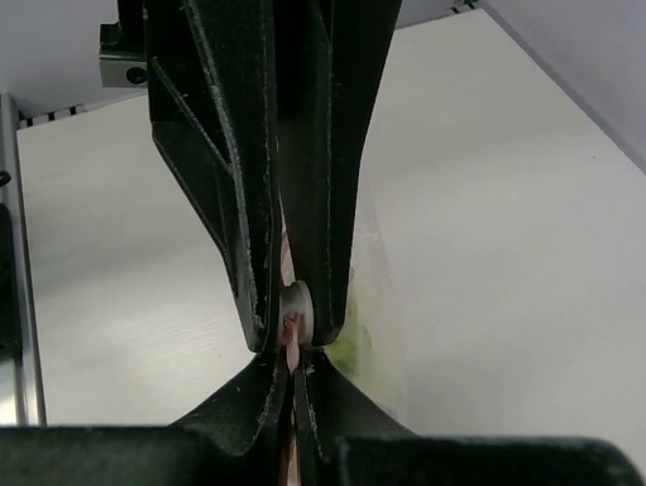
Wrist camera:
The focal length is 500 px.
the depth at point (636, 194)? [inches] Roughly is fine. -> around 23 inches
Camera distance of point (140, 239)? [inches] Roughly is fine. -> around 21 inches
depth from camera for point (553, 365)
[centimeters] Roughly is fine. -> around 47 centimeters
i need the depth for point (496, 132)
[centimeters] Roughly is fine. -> around 64 centimeters
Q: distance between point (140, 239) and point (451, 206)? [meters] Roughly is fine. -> around 0.35 meters
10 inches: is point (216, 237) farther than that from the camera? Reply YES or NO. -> NO
